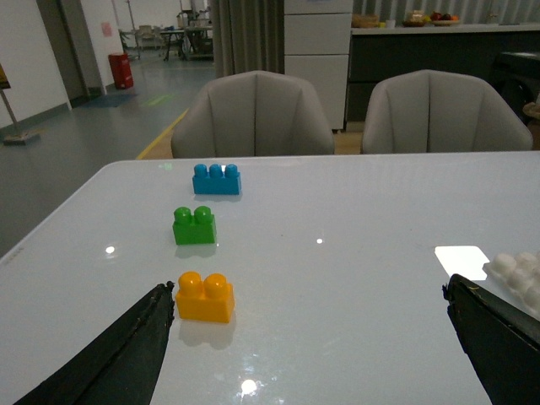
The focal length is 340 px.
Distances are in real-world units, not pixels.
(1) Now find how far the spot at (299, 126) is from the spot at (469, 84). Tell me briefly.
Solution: My estimate is 53.0 cm.
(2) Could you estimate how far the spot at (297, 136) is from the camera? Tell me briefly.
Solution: About 99.9 cm.
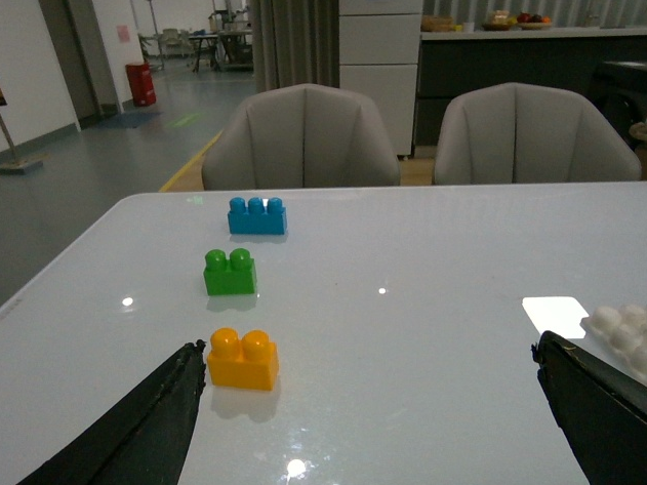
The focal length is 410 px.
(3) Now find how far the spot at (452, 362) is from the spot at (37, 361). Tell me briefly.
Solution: My estimate is 47.2 cm.
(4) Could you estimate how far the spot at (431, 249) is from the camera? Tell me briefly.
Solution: About 65.7 cm.
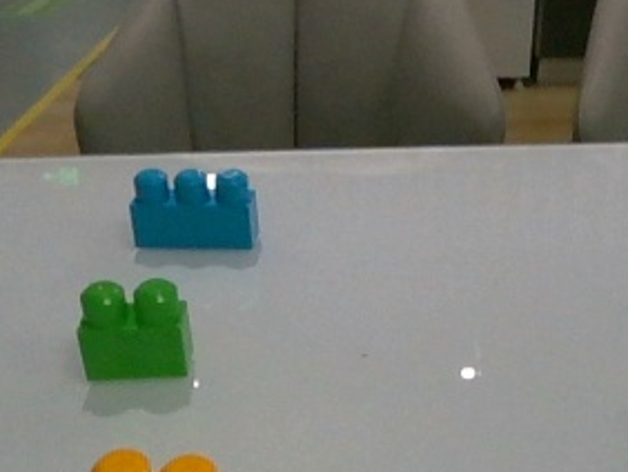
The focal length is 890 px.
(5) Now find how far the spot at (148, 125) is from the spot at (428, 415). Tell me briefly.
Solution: My estimate is 59.9 cm.
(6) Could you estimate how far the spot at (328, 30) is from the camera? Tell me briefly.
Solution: About 103.9 cm.
